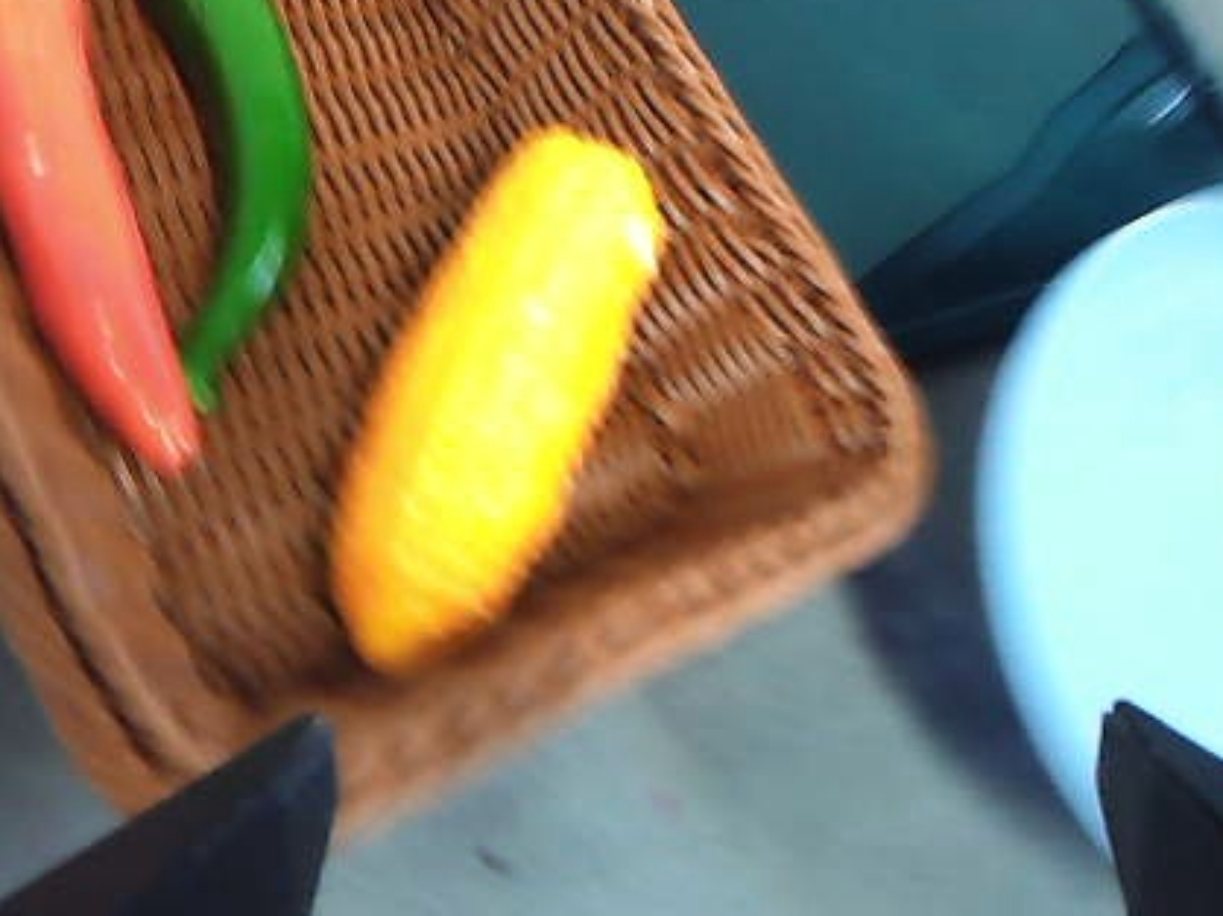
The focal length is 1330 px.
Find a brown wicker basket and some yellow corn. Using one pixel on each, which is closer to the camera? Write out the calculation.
Brown wicker basket: at (762, 455), depth ≈ 33.7 cm
Yellow corn: at (495, 393), depth ≈ 28.8 cm
Comparison: 28.8 < 33.7
Closer to the camera: yellow corn
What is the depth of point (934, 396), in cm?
40.9
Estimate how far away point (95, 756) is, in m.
0.22
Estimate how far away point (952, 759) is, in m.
0.36
